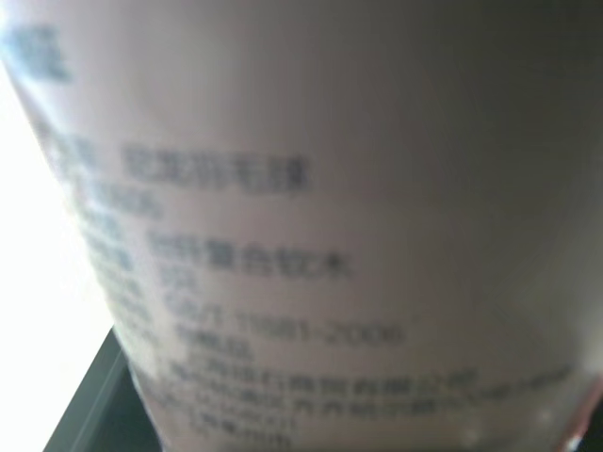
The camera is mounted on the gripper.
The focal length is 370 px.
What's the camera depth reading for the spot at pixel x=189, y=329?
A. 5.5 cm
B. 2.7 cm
A
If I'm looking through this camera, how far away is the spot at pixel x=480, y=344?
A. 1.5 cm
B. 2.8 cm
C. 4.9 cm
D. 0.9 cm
C
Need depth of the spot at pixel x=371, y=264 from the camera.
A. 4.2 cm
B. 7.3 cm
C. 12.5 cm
A
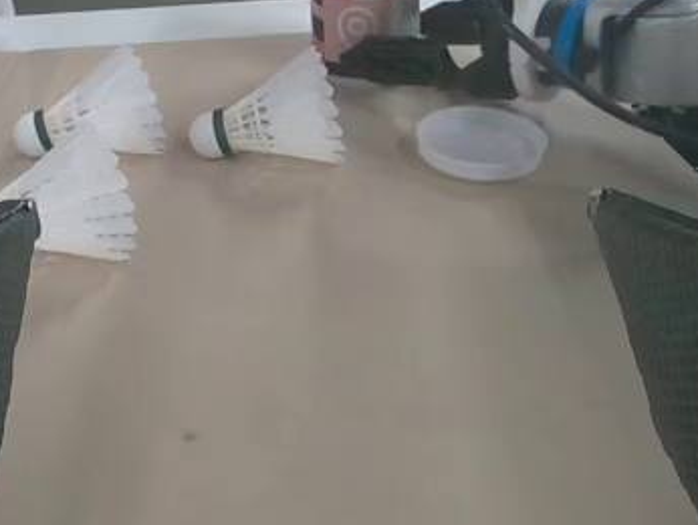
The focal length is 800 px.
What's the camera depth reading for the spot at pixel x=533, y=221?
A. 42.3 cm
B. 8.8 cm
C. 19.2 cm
A
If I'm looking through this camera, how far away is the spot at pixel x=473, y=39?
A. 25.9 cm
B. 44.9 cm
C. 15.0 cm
B
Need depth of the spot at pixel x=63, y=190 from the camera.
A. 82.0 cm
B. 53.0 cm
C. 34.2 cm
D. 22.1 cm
C
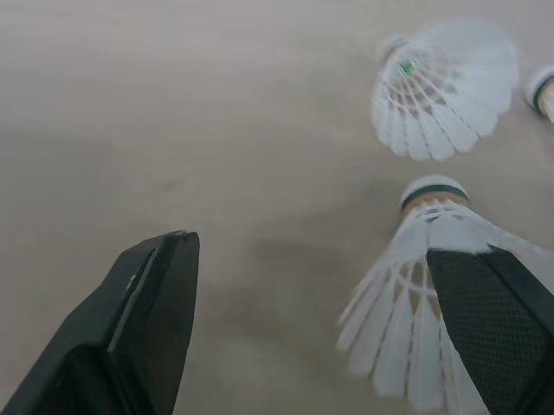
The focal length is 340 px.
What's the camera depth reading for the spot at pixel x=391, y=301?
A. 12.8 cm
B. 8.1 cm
A
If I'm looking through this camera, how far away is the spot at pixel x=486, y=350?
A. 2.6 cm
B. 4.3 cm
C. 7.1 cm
C
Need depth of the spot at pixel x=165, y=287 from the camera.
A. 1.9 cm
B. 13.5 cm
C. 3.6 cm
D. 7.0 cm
D
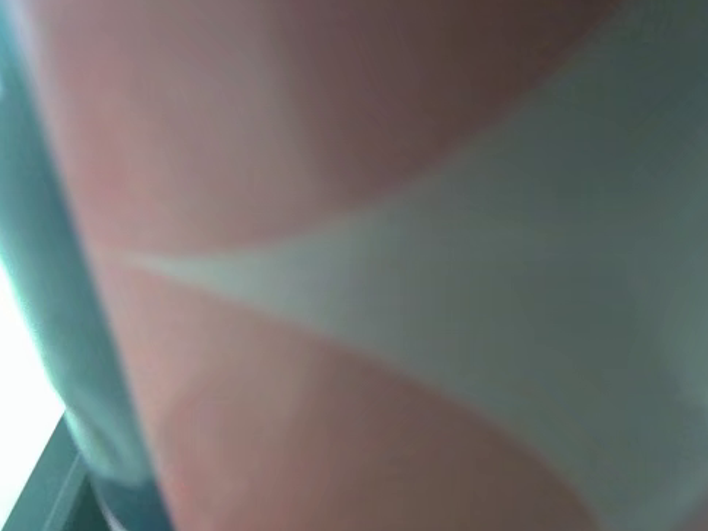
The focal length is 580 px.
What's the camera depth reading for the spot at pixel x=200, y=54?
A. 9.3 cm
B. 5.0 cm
B
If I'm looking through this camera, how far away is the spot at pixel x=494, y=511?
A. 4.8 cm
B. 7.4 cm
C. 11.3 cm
B
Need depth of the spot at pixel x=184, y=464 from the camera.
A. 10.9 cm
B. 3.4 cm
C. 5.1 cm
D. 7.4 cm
D
